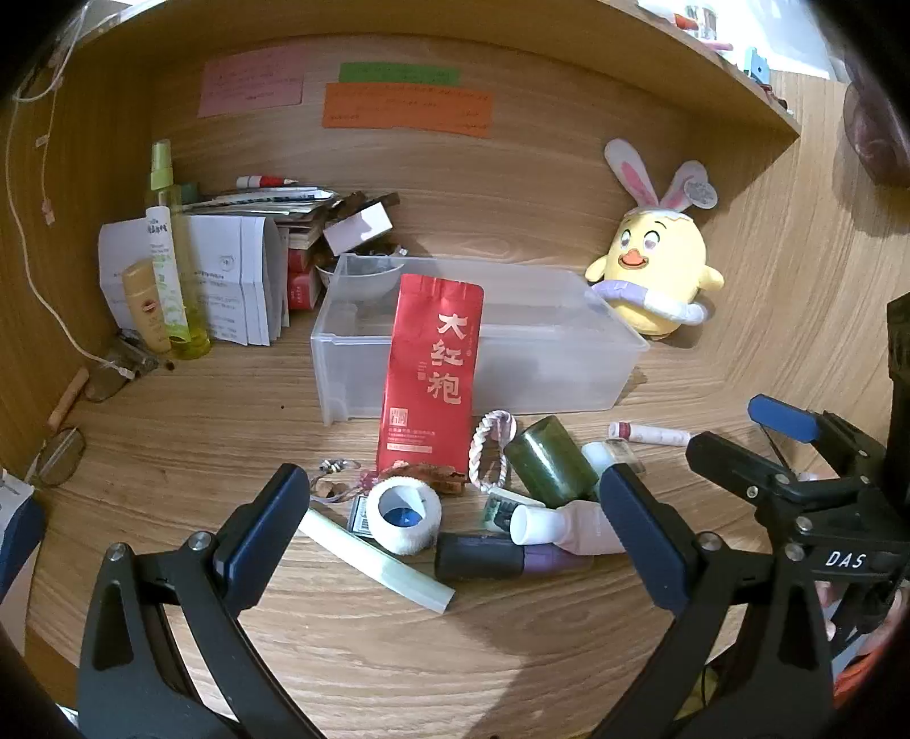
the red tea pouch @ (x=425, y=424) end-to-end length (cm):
11.5
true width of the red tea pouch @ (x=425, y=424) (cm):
5.3
